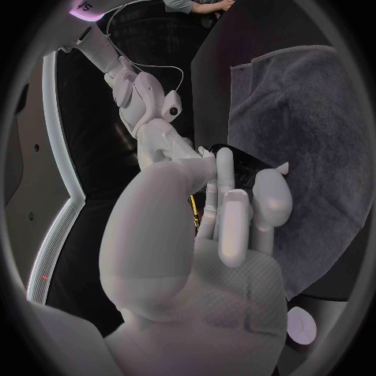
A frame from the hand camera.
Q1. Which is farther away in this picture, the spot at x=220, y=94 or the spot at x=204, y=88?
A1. I think the spot at x=204, y=88.

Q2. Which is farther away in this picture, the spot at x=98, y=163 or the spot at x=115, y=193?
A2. I think the spot at x=115, y=193.

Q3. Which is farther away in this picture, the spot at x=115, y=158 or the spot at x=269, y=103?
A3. I think the spot at x=115, y=158.

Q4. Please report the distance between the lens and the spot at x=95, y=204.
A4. Somewhere near 113.1 cm.

